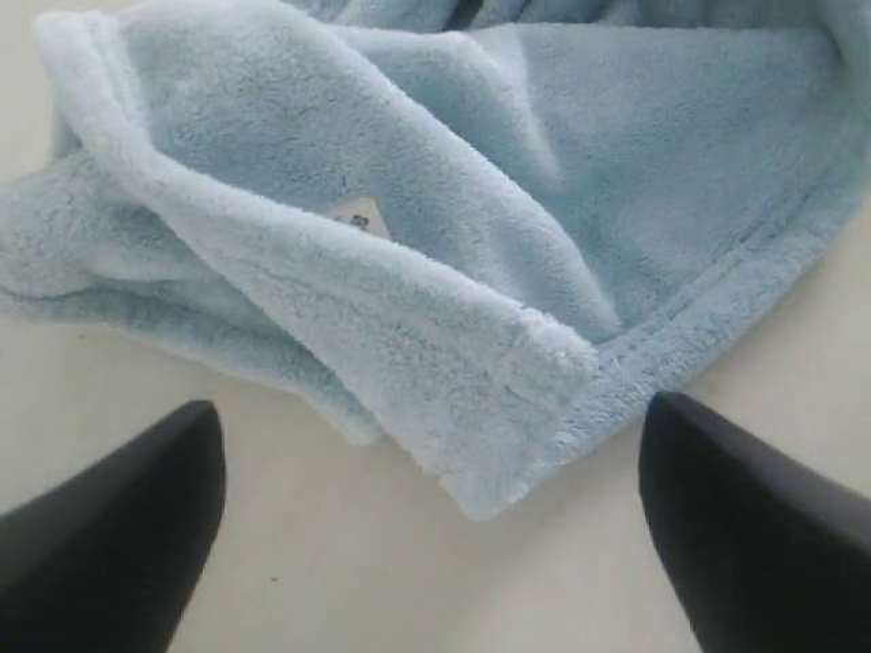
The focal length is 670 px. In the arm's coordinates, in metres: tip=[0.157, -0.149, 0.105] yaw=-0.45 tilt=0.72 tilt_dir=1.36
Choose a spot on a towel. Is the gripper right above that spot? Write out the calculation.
Towel: at (472, 225)
Where the gripper would land: (496, 496)
Offset right in the picture ≈ -0.005 m
Offset up in the picture ≈ 0.085 m
Picture right, in the arm's axes = (cos(yaw), sin(yaw)) = (cos(-0.45), sin(-0.45)) = (0.900, -0.435)
Picture up, in the arm's axes = (-sin(yaw), cos(yaw)) = (0.435, 0.900)
Move = offset right × picture right + offset up × picture up = -0.005 × (0.900, -0.435) + 0.085 × (0.435, 0.900) = (0.032, 0.079) m
New position = tip + move = (0.157, -0.149) + (0.032, 0.079) = (0.189, -0.070) m
Distance to move = √(0.032² + 0.079²) = 0.085 m
Lined up (within 0.02 m)? 0.085 ≥ 0.02, so no
